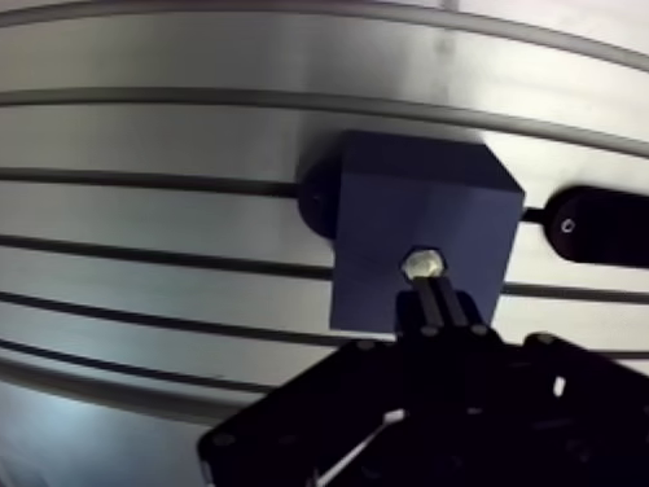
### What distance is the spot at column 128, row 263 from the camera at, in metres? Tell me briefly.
The distance from the camera to the spot at column 128, row 263 is 0.30 metres.

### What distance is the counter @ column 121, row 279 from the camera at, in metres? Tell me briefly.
The distance from the camera to the counter @ column 121, row 279 is 0.30 metres.

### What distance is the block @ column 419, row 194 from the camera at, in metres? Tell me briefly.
The distance from the camera to the block @ column 419, row 194 is 0.19 metres.

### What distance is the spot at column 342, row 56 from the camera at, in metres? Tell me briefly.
The distance from the camera to the spot at column 342, row 56 is 0.23 metres.

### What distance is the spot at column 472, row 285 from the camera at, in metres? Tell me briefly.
The distance from the camera to the spot at column 472, row 285 is 0.21 metres.

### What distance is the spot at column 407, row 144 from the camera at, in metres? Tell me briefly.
The distance from the camera to the spot at column 407, row 144 is 0.23 metres.

